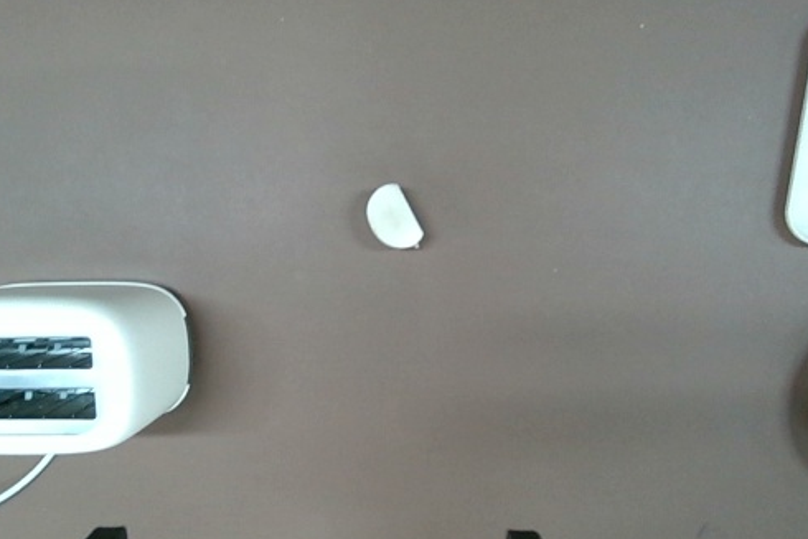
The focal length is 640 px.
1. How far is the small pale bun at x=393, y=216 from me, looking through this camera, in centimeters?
The camera sees the small pale bun at x=393, y=216 at a depth of 60.5 cm.
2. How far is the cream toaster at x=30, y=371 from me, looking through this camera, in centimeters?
The camera sees the cream toaster at x=30, y=371 at a depth of 53.2 cm.
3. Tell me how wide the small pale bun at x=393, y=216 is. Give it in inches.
From the image, the width of the small pale bun at x=393, y=216 is estimated at 1.7 in.
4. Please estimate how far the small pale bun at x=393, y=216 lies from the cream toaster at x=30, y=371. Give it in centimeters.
The Euclidean distance from the small pale bun at x=393, y=216 to the cream toaster at x=30, y=371 measures 34.6 cm.
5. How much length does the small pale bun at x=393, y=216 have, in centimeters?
The longest measurement of the small pale bun at x=393, y=216 is around 6.5 cm.
